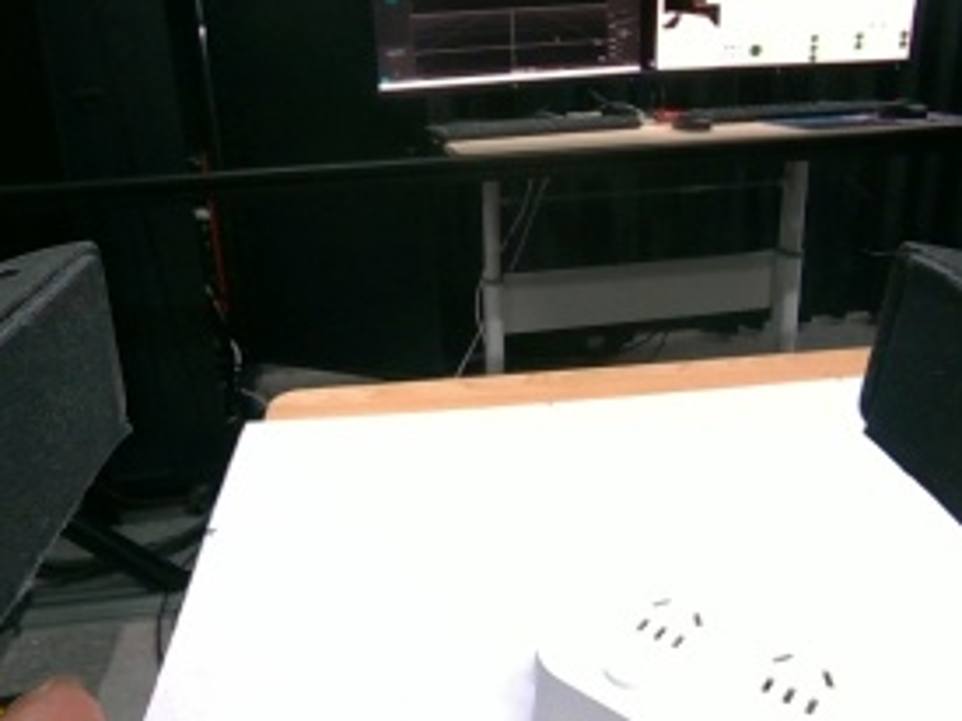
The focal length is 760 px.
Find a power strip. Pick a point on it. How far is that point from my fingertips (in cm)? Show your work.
Where the fingertips would meet: at (501, 315), depth ~ 11.2 cm
Power strip: at (659, 659), depth ~ 24.8 cm
Forward = object depth - fingertip depth = 24.8 - 11.2 = 13.6 cm
Right of the fingertips ~ 6.4 cm
Down from the fingertips ~ 11.5 cm
Total distance = sqrt(forward**2 + right**2 + down**2) = sqrt(13.6**2 + 6.4**2 + 11.5**2) = 18.9 cm
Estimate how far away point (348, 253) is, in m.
2.144
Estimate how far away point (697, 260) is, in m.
1.945
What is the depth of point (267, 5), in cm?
198.5
